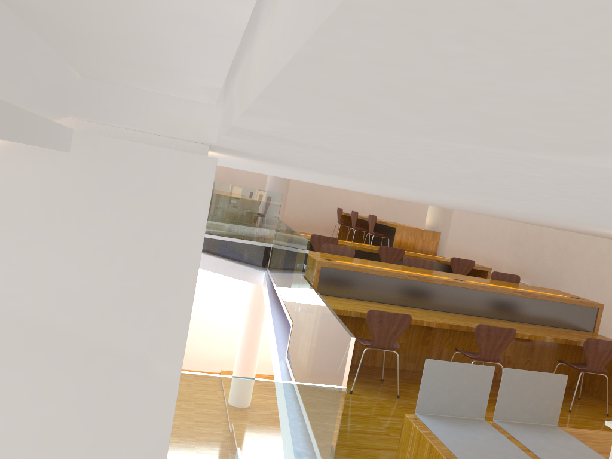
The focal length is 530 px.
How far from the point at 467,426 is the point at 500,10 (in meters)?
3.21

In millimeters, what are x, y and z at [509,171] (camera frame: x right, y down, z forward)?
(271, -77, 706)

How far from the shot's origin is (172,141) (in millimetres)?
1244

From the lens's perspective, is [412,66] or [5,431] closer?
[412,66]

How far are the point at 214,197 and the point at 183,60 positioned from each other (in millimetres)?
6959

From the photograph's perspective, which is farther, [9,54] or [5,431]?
[5,431]

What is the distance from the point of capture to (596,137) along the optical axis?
39 cm

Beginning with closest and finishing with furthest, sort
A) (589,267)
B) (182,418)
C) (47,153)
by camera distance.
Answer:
(47,153), (182,418), (589,267)

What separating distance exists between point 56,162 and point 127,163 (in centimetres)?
15

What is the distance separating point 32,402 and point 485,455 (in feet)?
7.45

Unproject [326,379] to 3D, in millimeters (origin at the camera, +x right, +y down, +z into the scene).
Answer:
(127, 925, 3262)

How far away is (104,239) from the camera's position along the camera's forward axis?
1.20 m

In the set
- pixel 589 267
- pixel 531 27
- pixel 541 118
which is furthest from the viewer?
pixel 589 267

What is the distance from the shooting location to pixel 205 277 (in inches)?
456

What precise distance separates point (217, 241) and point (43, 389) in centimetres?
680

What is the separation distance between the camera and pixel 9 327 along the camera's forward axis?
1.18 m

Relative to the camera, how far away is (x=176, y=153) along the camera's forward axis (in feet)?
4.00

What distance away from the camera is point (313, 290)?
4.16 meters

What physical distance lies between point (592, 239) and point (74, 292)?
26.6ft

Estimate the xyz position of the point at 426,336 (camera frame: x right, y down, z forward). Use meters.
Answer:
(1.17, 1.04, 5.15)

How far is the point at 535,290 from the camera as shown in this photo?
18.8ft

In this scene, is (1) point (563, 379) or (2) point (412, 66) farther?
(1) point (563, 379)

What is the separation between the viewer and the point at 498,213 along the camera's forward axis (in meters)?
2.36
